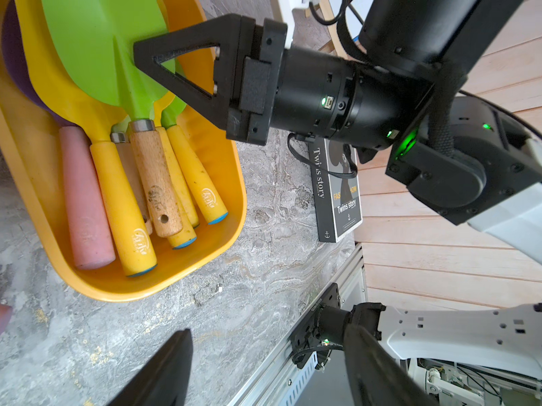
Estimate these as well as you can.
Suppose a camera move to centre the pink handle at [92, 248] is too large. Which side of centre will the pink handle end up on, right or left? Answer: right
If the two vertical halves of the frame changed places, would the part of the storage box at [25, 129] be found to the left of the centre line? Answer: no
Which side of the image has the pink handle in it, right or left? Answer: left
